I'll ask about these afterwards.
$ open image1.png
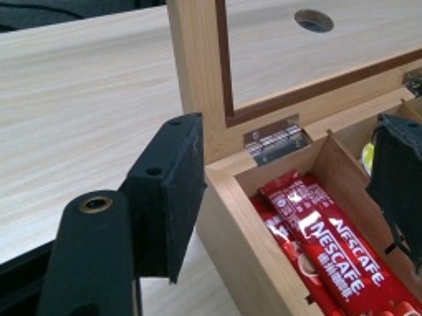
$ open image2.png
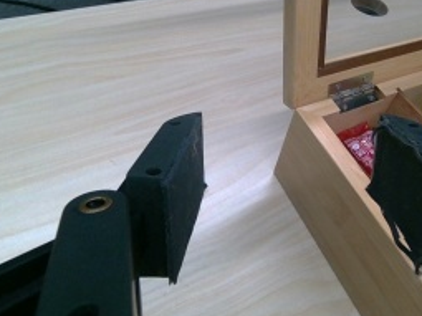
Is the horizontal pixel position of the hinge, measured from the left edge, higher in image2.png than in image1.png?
yes
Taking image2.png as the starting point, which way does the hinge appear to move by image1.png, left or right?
left
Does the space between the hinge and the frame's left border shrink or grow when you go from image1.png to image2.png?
grow
